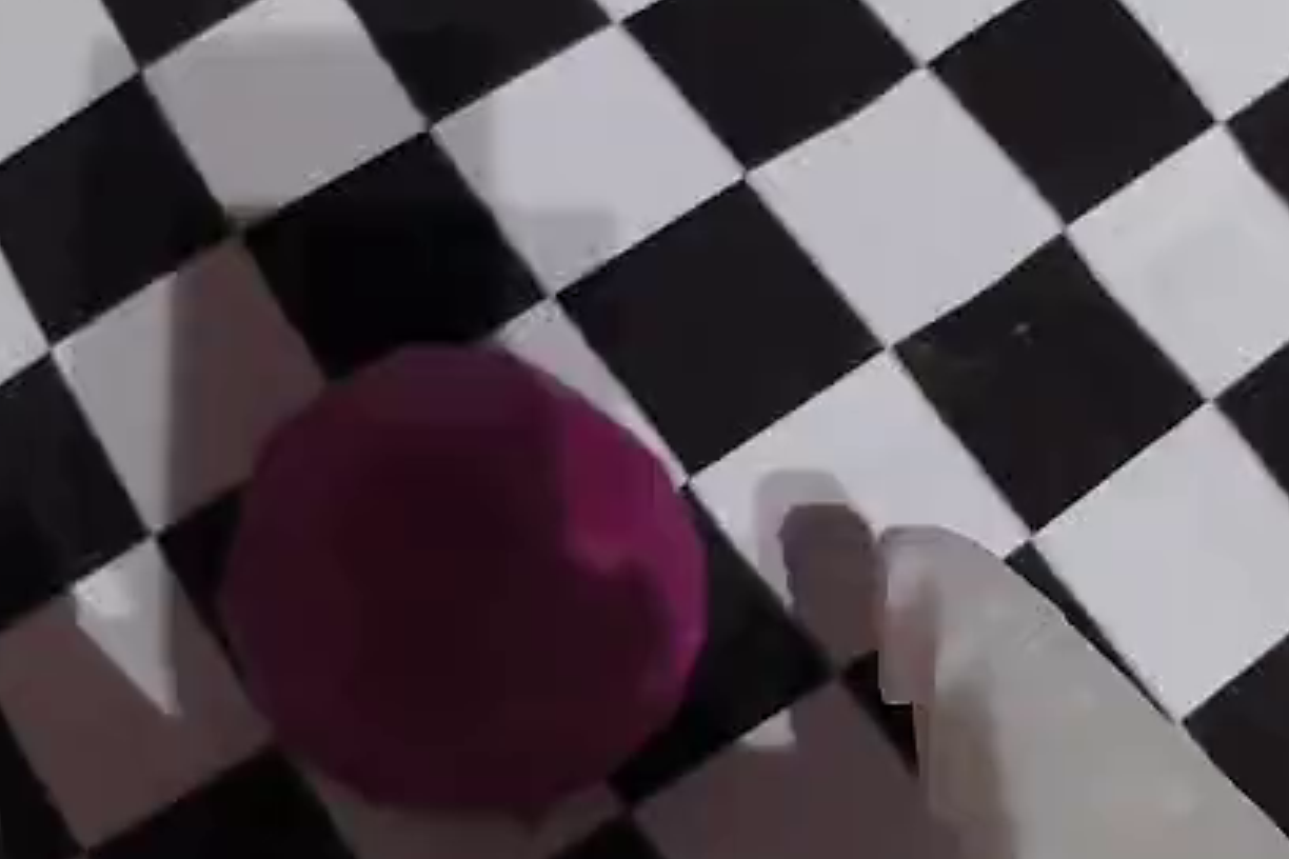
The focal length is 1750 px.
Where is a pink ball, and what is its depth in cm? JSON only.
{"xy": [462, 595], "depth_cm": 10.8}
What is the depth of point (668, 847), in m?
0.13
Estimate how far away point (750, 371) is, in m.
0.14
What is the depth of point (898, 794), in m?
0.13
